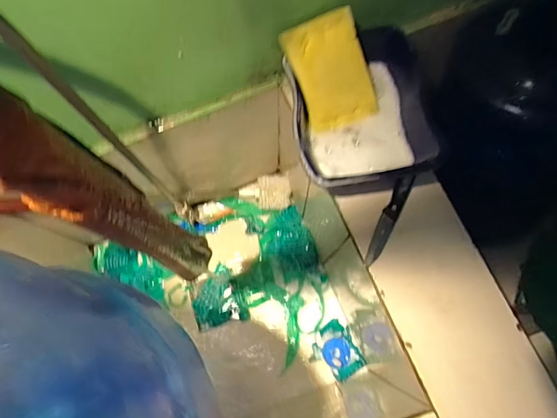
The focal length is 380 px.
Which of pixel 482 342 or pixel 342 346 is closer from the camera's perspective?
pixel 482 342

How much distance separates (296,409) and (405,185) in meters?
0.529

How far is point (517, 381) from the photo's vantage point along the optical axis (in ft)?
1.582

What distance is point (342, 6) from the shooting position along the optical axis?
18.98 inches

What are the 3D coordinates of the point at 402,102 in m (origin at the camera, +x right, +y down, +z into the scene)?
(0.165, -0.144, 0.536)

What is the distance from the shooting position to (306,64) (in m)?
0.492

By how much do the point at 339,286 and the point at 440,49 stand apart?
0.494 metres

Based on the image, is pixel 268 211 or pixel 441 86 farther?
pixel 268 211

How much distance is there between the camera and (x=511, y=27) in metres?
0.564

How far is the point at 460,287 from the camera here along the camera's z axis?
512 millimetres

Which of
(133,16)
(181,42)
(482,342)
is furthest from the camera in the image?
(482,342)

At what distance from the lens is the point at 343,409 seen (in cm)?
79.4

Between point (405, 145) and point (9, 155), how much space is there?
1.556 feet

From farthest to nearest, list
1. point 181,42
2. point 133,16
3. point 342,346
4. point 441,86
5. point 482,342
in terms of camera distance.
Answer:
point 342,346, point 441,86, point 482,342, point 181,42, point 133,16

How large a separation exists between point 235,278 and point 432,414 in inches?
19.54

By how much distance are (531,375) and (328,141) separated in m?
0.360

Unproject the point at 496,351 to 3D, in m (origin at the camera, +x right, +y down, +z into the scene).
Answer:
(0.256, 0.168, 0.492)

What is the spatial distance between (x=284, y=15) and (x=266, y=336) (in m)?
0.634

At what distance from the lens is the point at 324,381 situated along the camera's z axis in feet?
2.660

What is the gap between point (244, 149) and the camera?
0.942m

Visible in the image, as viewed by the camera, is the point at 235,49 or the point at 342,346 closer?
the point at 235,49

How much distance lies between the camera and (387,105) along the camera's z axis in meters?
0.542

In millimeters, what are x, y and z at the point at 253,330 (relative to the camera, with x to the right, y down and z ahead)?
(-57, 266, 850)
